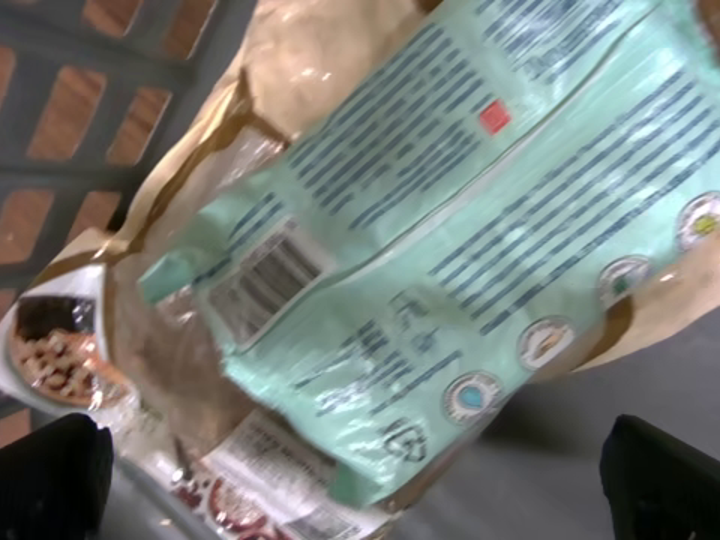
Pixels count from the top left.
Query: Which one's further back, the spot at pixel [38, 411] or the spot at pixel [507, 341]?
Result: spot at pixel [38, 411]
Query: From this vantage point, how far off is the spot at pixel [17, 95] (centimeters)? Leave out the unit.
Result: 10.4
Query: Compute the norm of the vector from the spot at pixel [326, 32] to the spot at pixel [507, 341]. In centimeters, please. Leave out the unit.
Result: 8.1
